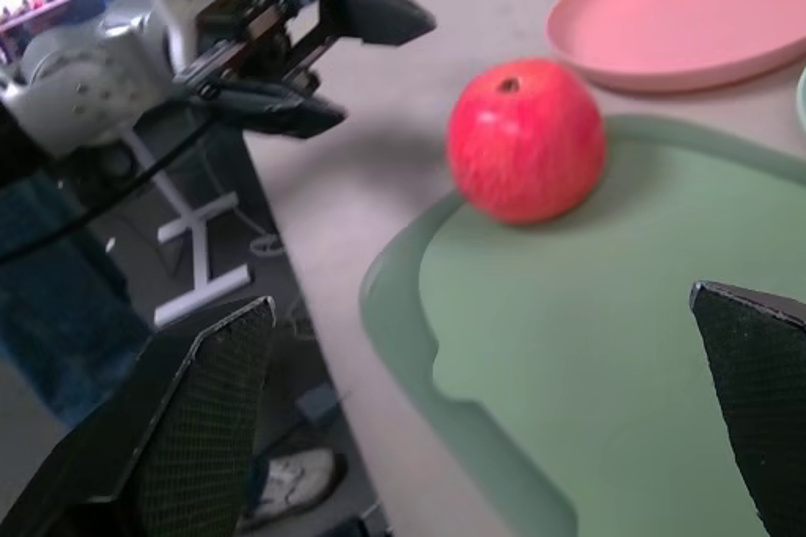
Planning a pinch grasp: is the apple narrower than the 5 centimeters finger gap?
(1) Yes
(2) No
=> (2)
